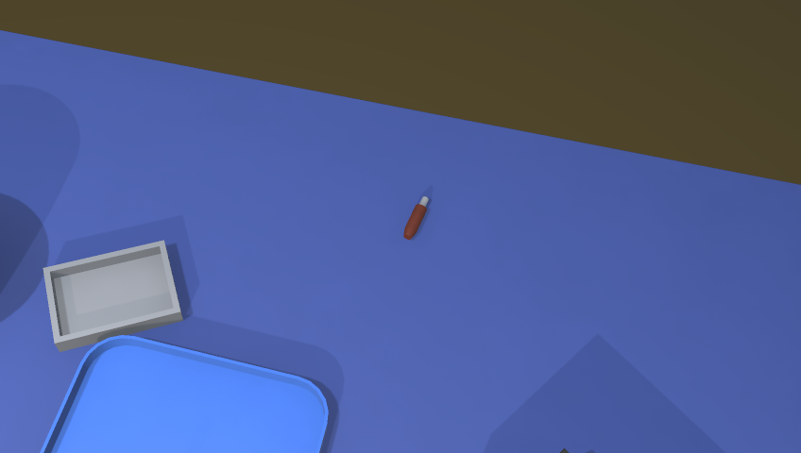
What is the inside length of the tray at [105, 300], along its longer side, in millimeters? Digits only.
81

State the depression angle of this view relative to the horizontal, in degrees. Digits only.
59

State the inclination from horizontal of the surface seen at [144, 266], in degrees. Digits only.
0

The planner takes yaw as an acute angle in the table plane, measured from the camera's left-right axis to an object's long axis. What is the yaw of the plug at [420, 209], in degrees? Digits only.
68

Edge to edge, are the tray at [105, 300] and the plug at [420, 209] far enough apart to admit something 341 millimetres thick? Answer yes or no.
No

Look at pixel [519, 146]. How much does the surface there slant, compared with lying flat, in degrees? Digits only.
0

